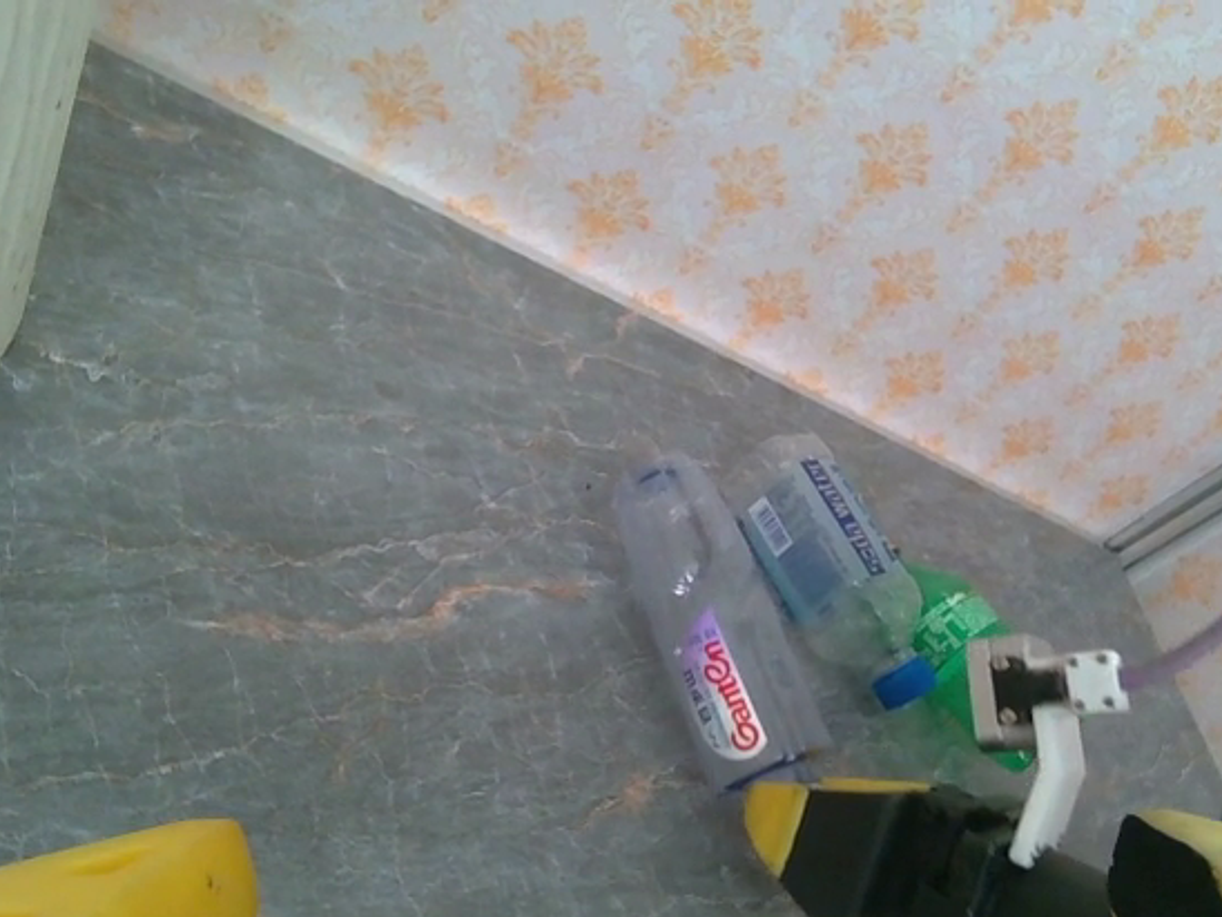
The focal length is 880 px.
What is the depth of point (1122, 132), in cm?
56.6
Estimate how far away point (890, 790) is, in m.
0.309
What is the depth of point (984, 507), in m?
0.729
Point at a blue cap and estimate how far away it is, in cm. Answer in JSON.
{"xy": [910, 679], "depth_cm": 46.6}
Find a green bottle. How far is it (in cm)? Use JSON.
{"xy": [955, 619], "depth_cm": 49.5}
